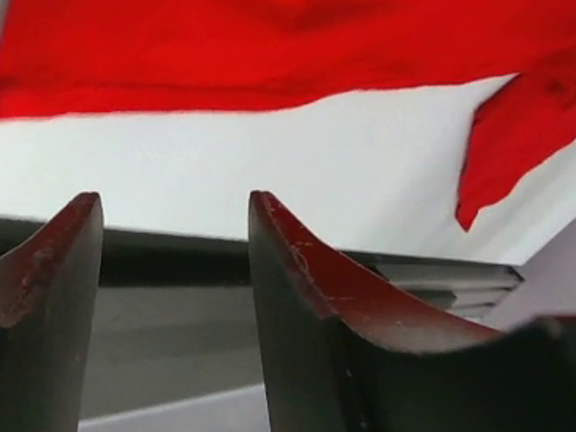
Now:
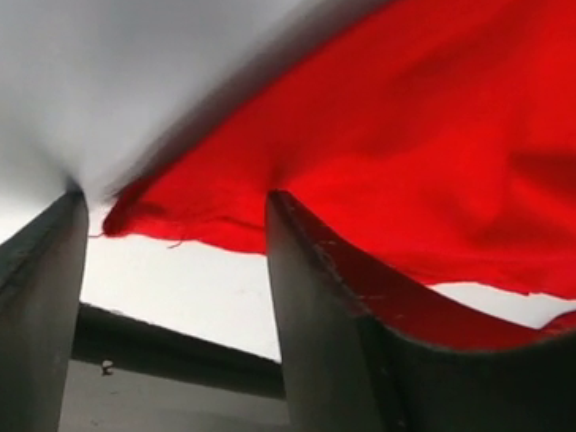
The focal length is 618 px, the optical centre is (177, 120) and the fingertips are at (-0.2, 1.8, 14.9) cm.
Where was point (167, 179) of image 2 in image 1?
[5, 42]
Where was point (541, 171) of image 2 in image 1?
out of view
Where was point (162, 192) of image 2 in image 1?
[7, 59]
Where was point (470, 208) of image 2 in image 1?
[276, 1]
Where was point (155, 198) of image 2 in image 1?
[5, 68]
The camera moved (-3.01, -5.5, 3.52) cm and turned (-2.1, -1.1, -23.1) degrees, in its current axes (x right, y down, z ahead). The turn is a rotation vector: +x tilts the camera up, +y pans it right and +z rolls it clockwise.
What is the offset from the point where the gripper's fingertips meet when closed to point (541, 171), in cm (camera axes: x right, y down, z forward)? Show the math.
Same point in image 1: out of view, so can't triangulate
Estimated depth ≈ 16.9 cm
Right of the camera = (x - centre x) * depth / focal length = (541 - 177) * 16.9 / 618 = 10.0 cm
Down from the camera = (y - centre y) * depth / focal length = (171 - 120) * 16.9 / 618 = 1.4 cm
Offset = (right, down, depth) - fingertips = (10.0, 1.4, 16.9) - (-0.2, 1.8, 14.9) = (10.2, -0.4, 2.0) cm
Would closing now pinch that exact spot? no
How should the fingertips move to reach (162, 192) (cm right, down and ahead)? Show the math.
Same point in image 1: (7, 59)
Lens distortion: small
Without the rotation = (7, 59) rotated by (2.1, 1.1, 23.1) degrees = (60, -23)
Disparity in y = -23 - 192 = -215 px
Pixels from centre = -23 - 120 = -143 px
Depth = (focal length * move down - pixels from centre * move ahead) / disparity = (618 * (-5.5) - (-143) * 3.52) / (-215) = (-3399 - (-503.36)) / (-215) = -2895.64 / (-215) = 13.5 cm
Right of the camera = (x - centre x) * depth / focal length = (162 - 177) * 13.5 / 618 = -0.3 cm
Down from the camera = (y - centre y) * depth / focal length = (192 - 120) * 13.5 / 618 = 1.6 cm
Offset = (right, down, depth) - fingertips = (-0.3, 1.6, 13.5) - (-0.2, 1.8, 14.9) = (-0.1, -0.2, -1.4) cm
Would closing now pinch that exact spot? maybe
